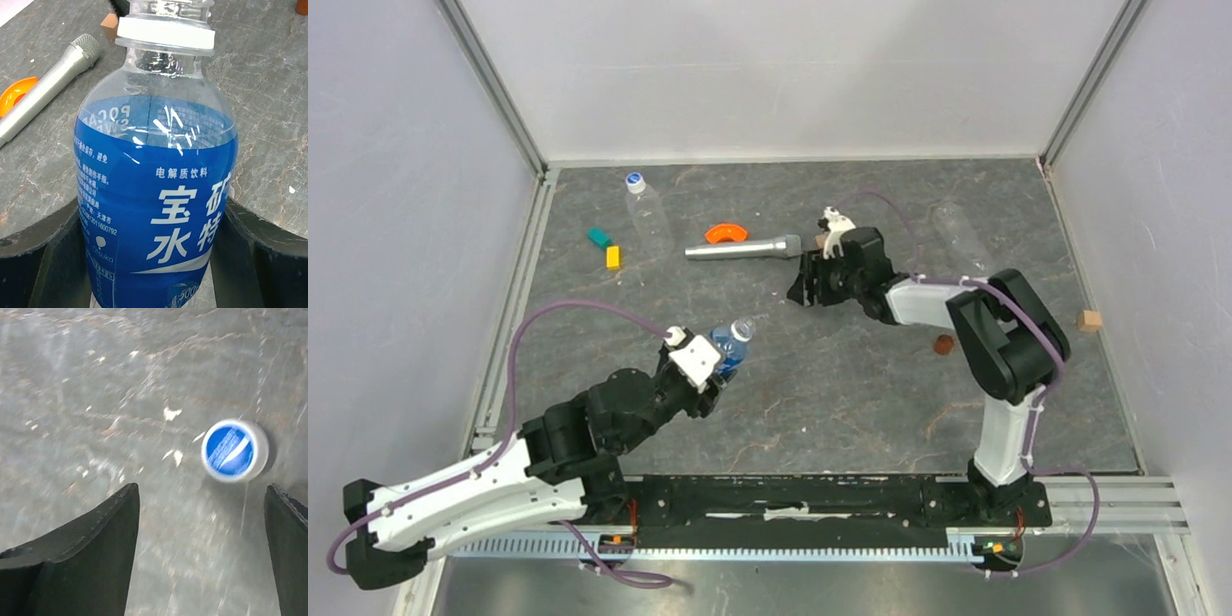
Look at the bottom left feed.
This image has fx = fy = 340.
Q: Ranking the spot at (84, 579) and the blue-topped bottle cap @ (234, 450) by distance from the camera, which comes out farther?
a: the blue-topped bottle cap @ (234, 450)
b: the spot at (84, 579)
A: a
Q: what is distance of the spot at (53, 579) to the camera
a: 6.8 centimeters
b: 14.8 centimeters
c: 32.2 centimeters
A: a
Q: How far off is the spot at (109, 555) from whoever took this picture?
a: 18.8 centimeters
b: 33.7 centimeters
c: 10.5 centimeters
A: c
